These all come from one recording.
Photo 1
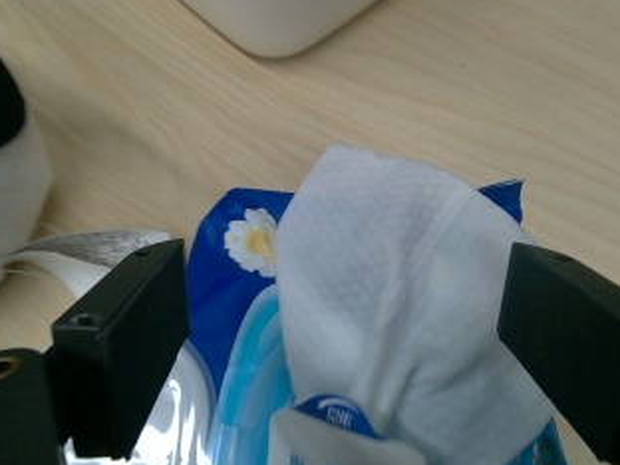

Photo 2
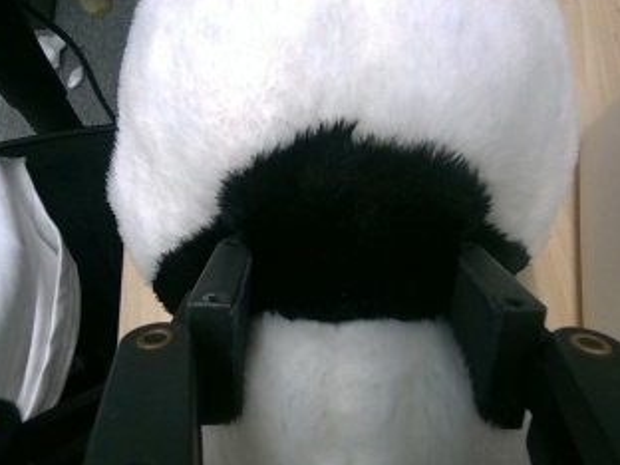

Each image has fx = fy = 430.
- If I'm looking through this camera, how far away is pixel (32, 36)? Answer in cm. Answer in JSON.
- {"value_cm": 38.9}
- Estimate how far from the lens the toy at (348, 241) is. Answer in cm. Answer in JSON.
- {"value_cm": 8.8}
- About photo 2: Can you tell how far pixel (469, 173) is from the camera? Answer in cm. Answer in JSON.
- {"value_cm": 8.7}
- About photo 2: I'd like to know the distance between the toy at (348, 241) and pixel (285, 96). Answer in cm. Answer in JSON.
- {"value_cm": 3.1}
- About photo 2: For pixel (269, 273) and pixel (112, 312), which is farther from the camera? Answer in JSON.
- {"value": "pixel (112, 312)"}
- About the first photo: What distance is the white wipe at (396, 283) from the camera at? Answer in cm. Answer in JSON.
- {"value_cm": 11.5}
